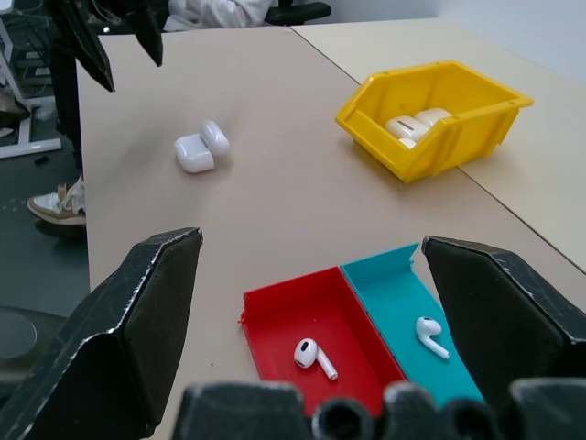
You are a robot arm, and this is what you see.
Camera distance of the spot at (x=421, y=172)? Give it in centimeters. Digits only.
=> 37.2
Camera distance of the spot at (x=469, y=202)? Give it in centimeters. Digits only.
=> 37.3
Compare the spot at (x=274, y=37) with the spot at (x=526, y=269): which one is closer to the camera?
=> spot at (x=526, y=269)
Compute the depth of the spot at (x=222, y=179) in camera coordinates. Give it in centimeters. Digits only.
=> 37.0
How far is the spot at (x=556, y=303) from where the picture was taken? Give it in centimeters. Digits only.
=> 6.3
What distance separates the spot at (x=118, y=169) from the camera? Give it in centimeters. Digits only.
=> 36.8
